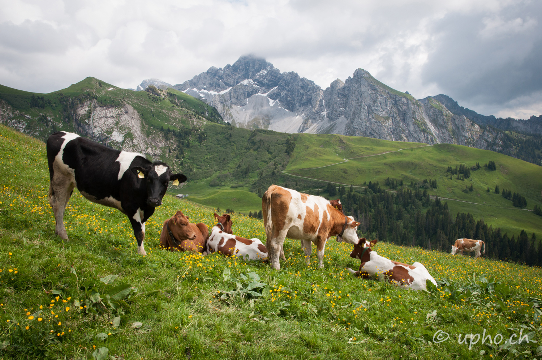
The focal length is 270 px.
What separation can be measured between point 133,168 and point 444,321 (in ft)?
32.6

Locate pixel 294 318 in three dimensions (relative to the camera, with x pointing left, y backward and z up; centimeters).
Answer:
(-55, -637, -327)

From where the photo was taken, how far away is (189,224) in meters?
11.7

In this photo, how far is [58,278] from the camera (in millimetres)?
5422

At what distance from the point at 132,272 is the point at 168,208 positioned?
1202 cm

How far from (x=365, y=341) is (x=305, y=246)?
650 centimetres

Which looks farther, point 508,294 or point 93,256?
point 508,294

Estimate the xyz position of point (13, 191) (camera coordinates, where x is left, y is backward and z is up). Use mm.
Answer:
(11077, -11586, -505)

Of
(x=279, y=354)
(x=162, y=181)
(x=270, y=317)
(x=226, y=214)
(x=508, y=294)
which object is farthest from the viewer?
(x=226, y=214)

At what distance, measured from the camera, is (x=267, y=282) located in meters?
7.68

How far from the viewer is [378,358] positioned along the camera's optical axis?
18.1 ft

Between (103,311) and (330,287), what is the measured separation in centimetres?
605

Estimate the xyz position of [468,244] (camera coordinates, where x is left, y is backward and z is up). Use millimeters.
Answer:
(-29539, -40281, -9648)

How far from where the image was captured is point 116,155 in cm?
858

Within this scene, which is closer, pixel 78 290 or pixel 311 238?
pixel 78 290

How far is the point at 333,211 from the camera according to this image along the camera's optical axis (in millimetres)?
12469

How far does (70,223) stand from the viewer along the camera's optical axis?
31.7ft

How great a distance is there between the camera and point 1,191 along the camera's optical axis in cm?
1059

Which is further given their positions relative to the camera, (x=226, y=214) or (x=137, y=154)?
(x=226, y=214)

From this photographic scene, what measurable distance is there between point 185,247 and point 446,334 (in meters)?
8.59

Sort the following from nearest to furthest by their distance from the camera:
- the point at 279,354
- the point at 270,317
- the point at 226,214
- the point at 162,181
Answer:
the point at 279,354
the point at 270,317
the point at 162,181
the point at 226,214

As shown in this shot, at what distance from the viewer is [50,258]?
19.3ft

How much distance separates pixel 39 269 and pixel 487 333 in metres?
10.8
